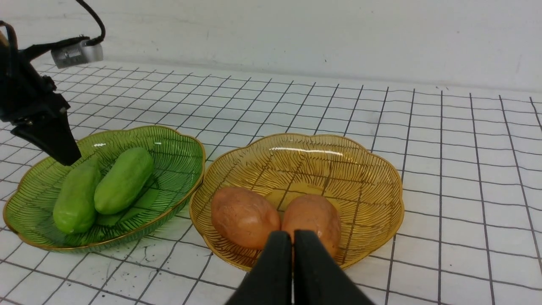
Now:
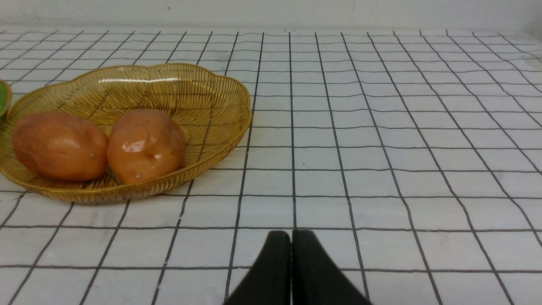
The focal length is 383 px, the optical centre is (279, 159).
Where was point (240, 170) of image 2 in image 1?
[387, 260]
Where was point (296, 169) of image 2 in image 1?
[442, 270]
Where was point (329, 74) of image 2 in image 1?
[483, 151]
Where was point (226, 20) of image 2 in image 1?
[378, 74]
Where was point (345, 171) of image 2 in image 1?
[494, 282]
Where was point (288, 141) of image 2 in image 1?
[435, 234]
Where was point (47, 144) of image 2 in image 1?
[238, 223]
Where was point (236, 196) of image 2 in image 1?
[383, 291]
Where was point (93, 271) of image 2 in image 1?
out of view
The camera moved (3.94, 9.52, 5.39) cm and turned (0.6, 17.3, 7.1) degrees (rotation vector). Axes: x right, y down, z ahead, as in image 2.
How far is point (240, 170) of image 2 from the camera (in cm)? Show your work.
Match in image 1: (387, 260)
Lens distortion: small
Without the rotation = (387, 260) rotated by (-0.6, -17.3, -7.1) degrees = (280, 253)
Parallax in y = 253 - 170 = 83 px
Pixels from centre = 253 - 159 = 94 px
Depth = (focal length · move down - pixels from centre · move ahead) / parallax = (383 · 9.52 - 94 · 5.39) / 83 = (3646.16 - 506.66) / 83 = 3139.5 / 83 = 37.8 cm
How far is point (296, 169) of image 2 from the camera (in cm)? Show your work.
Match in image 1: (442, 270)
Lens distortion: small
Without the rotation = (442, 270) rotated by (-0.6, -17.3, -7.1) degrees = (330, 253)
Parallax in y = 253 - 169 = 84 px
Pixels from centre = 253 - 159 = 94 px
Depth = (focal length · move down - pixels from centre · move ahead) / parallax = (383 · 9.52 - 94 · 5.39) / 84 = (3646.16 - 506.66) / 84 = 3139.5 / 84 = 37.4 cm
